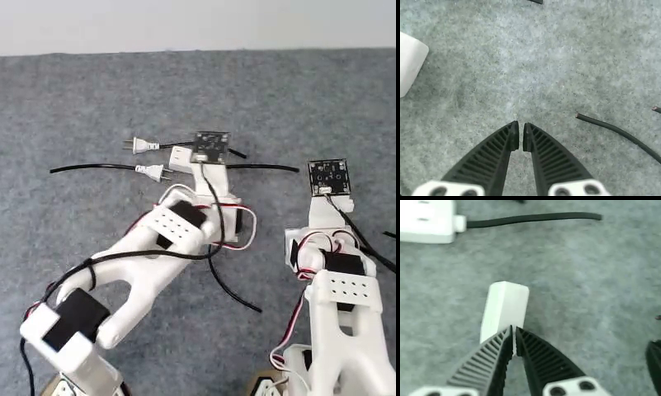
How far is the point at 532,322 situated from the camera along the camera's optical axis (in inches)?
6.13

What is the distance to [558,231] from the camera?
0.171 metres

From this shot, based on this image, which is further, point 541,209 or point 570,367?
point 541,209

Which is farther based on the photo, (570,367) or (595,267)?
(595,267)

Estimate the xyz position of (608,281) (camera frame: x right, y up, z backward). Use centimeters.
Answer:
(7.4, 1.6, -17.9)

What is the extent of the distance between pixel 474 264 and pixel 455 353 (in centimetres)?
6.8

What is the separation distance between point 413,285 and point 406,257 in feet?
0.067

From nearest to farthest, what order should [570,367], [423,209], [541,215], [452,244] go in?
[570,367], [423,209], [452,244], [541,215]

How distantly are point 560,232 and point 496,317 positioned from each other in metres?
0.099

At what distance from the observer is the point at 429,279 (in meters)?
0.139

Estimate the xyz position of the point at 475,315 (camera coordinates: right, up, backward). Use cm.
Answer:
(-4.2, -1.3, -14.5)

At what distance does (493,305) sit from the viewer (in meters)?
0.132

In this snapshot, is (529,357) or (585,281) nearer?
(529,357)

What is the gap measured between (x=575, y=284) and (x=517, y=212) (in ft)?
0.264

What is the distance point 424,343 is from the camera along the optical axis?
0.134 meters

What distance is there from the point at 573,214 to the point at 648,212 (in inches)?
3.53

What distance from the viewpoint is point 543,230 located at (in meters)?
0.167

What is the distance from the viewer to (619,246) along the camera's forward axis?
0.610 feet

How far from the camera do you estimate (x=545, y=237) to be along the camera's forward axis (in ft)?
0.547

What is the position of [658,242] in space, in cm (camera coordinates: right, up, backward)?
(13.6, 5.9, -20.0)

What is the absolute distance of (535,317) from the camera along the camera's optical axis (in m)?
0.157

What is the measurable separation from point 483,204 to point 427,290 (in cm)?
8.2

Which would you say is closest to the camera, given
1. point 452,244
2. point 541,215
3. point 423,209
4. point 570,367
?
point 570,367
